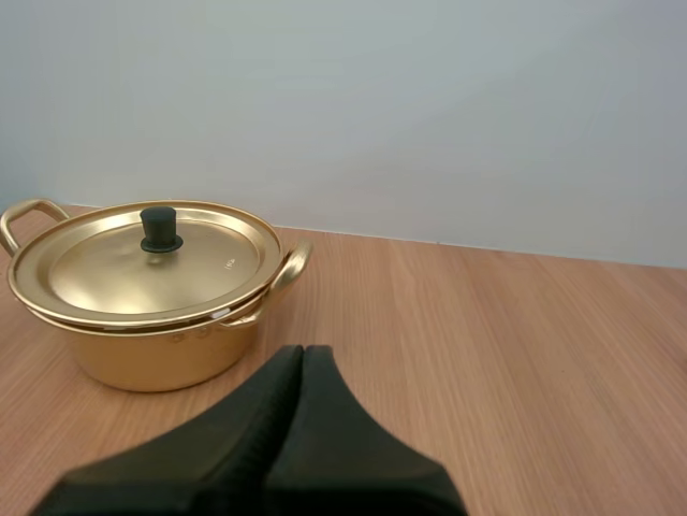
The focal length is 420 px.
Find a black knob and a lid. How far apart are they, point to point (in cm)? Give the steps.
Black knob: pixel (158, 219), depth ≈ 27.5 cm
Lid: pixel (161, 262), depth ≈ 27.1 cm
Offset in the image plane ≈ 2.9 cm
Depth offset = 27.5 - 27.1 = 0.4 cm
Total distance = √(offset in the image plane² + depth offset²) = √(2.9² + 0.4²) = 2.9 cm
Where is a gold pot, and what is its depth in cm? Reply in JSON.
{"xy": [151, 316], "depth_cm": 22.4}
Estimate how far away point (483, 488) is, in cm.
24.3
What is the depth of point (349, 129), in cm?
43.9
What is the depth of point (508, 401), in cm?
30.3
